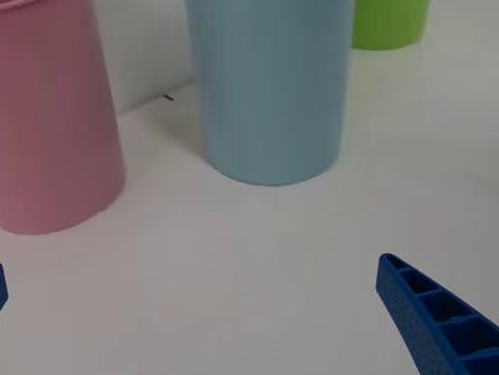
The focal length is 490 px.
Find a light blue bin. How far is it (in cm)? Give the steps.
Location: (270, 49)
Edges: (192, 52), (350, 52)
Size in pixels = 350 - 192 = 158 px
Physical size ≈ 14.7 cm
Depth = focal length * physical size / size in pixels = 490 * 14.7 / 158 = 45.6 cm
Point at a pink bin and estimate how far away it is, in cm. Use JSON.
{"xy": [15, 93], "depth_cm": 39.9}
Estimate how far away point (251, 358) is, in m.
0.35
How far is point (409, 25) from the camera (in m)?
0.71
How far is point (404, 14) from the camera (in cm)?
70.0
